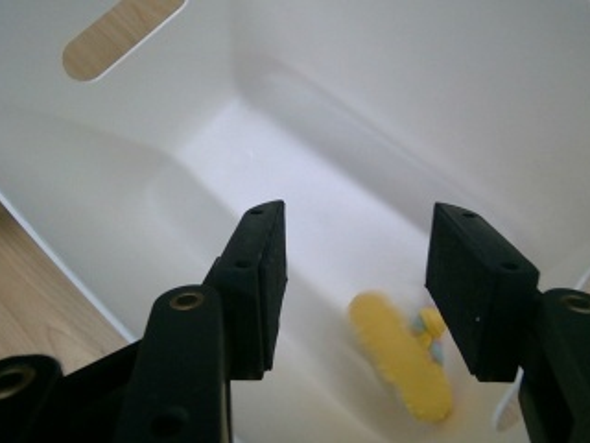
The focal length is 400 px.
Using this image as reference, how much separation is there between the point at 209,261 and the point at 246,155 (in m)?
0.080

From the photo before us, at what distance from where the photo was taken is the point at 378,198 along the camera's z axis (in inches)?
10.61

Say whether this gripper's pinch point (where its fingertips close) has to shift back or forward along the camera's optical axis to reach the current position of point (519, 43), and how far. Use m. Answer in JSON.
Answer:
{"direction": "forward", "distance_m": 0.054}

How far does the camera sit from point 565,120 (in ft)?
0.571

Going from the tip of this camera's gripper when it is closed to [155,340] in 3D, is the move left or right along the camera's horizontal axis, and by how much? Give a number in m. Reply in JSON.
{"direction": "left", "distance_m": 0.039}

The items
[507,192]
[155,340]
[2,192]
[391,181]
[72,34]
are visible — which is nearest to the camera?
[155,340]

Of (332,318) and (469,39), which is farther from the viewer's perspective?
(332,318)

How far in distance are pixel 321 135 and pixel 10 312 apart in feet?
0.799

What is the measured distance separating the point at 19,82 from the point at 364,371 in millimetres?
234

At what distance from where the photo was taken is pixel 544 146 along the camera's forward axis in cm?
19.2

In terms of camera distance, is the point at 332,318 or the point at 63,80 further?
the point at 332,318

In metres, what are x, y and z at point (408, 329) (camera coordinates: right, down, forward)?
(0.069, 0.065, 0.238)

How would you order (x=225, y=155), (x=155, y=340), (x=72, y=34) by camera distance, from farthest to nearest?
(x=225, y=155) > (x=72, y=34) > (x=155, y=340)

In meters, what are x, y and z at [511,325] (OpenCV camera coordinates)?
(0.041, 0.020, 0.072)

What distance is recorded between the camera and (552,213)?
218 mm

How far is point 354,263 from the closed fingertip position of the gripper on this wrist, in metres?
0.150

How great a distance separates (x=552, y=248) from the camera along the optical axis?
229 mm

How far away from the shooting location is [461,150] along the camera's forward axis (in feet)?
0.793

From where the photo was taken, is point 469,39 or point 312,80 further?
point 312,80

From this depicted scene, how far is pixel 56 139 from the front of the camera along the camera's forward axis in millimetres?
218

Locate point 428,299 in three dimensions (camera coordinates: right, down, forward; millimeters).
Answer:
(83, 49, 244)

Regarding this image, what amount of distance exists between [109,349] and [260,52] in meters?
0.227

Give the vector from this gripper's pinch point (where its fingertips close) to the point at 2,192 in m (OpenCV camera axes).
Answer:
(-0.110, -0.016, 0.022)

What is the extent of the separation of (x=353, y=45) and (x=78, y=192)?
182 millimetres

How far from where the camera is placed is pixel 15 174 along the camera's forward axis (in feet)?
0.542

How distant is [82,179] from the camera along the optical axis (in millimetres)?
234

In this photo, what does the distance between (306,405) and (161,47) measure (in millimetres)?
227
